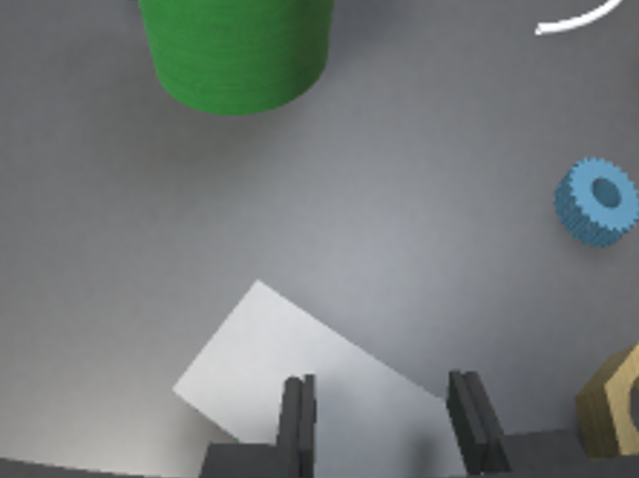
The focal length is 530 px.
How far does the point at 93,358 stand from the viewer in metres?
0.157

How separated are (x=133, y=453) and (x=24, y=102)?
0.509 ft

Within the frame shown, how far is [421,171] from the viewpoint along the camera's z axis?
196 millimetres

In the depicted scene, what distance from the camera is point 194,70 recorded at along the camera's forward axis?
0.182 metres

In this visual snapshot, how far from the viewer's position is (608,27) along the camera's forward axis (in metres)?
0.251

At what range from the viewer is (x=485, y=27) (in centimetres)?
23.8

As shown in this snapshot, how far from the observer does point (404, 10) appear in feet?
0.781

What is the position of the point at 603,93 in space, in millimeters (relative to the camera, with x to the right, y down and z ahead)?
(137, -72, 225)

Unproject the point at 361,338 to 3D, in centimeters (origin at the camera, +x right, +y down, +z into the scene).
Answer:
(1.3, 3.2, 16.6)

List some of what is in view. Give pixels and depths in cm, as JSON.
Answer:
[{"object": "gear", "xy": [585, 211], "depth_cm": 17.6}, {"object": "block", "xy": [352, 395], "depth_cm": 13.1}]

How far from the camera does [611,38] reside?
246mm

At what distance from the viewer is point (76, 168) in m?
0.188
